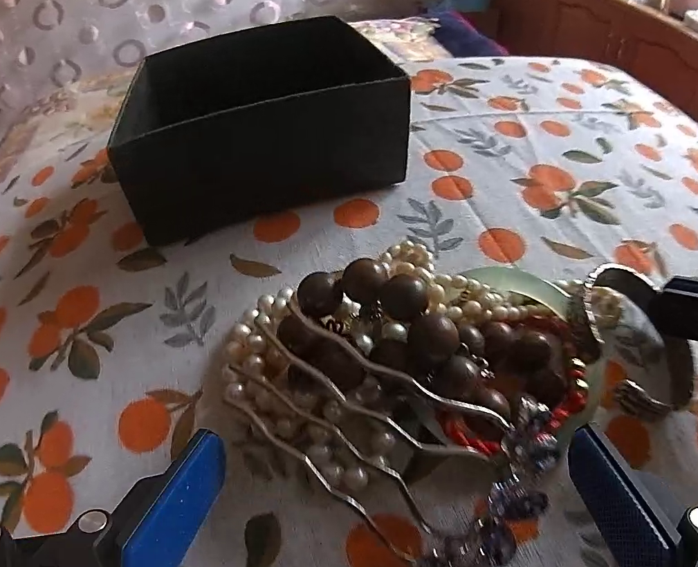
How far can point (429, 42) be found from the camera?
1097mm

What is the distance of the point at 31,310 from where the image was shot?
0.556ft

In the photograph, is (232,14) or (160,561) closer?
(160,561)

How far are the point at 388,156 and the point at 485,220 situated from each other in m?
0.05

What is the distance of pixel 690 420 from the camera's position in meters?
0.12

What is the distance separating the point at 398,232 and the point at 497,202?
5.4 centimetres

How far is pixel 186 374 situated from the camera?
145 mm

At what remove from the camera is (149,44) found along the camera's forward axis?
160.1cm

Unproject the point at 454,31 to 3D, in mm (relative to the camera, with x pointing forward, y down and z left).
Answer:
(1125, -789, -303)

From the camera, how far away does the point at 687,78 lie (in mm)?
857

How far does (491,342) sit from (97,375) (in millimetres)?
149

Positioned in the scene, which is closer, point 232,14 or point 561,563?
point 561,563

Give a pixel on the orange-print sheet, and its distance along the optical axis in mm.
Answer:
(537,131), 242 mm

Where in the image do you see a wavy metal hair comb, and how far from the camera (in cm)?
[343, 435], 12.3 cm

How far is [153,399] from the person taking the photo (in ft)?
0.45

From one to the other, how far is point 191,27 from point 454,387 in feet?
6.88

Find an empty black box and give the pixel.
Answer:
(260, 152)

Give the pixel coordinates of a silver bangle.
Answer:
(609, 271)

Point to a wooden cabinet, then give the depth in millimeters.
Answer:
(640, 34), 952 millimeters

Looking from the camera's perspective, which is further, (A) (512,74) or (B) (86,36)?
(B) (86,36)

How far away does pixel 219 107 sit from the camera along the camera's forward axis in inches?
10.04

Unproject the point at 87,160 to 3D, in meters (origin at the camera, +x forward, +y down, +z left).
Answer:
(0.254, -0.089, 0.188)
